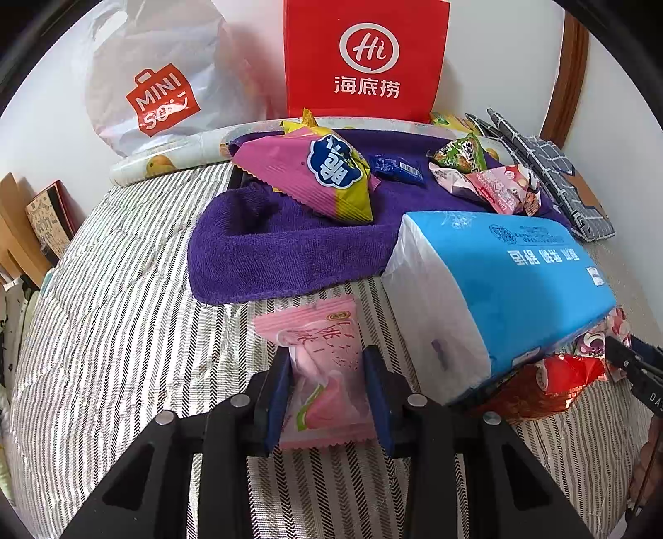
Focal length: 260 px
- range to the pink snack packet at pixel (x=323, y=373): 108 millimetres
- the pink-and-yellow bag at pixel (x=327, y=174) range from camera: 146 millimetres
- estimated 3D distance, the pink snack packet at pixel (x=323, y=373) to the blue-and-white tissue pack at pixel (x=497, y=290): 81 millimetres
- the surface at (x=516, y=261) / the purple towel at pixel (x=269, y=248) distance: 122 millimetres
- the surface at (x=141, y=172) vs the striped bed cover at pixel (x=124, y=311) closest: the striped bed cover at pixel (x=124, y=311)
- larger camera distance the surface at (x=264, y=387) or the small dark blue packet at pixel (x=395, y=167): the small dark blue packet at pixel (x=395, y=167)
- the surface at (x=194, y=168) farther than the purple towel at pixel (x=269, y=248) by: 150 millimetres
- camera depth of the blue-and-white tissue pack at pixel (x=497, y=290): 83 millimetres
